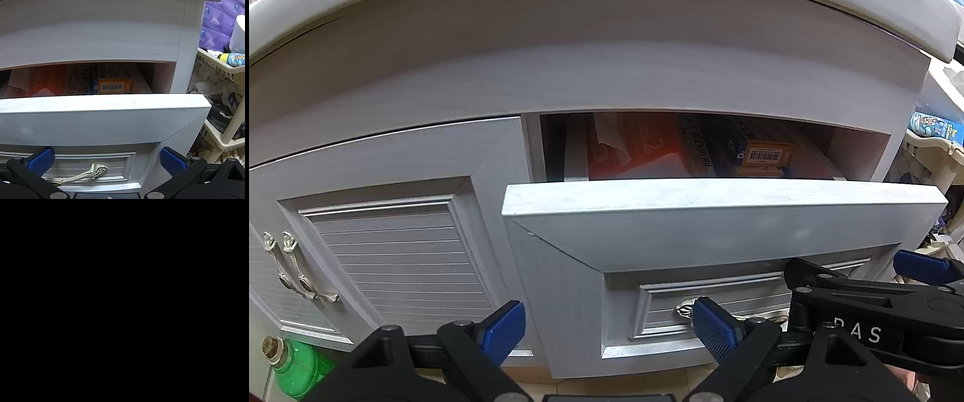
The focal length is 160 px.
### How far is the small blue bottle @ <241, 59> from where the picture was taken? In mm, please. Reply in plain English.
Depth: 278 mm.

### Please compare pixel <129, 118> and pixel <203, 48> and say which is nearer to the camera. Reply in plain English.
Closer: pixel <129, 118>

### Depth to pixel <165, 103>, please. In mm, please. Reply in plain English.
About 97 mm from the camera.

### Which is the far one, pixel <107, 118> or pixel <206, 28>? Reply in plain English.
Pixel <206, 28> is further.

### Determine whether pixel <71, 17> is positioned at a distance of less than 70 mm from the camera. Answer yes or no.
no

### Depth estimate for pixel <198, 12>, please. In mm, please. Reply in plain English.
155 mm, roughly.

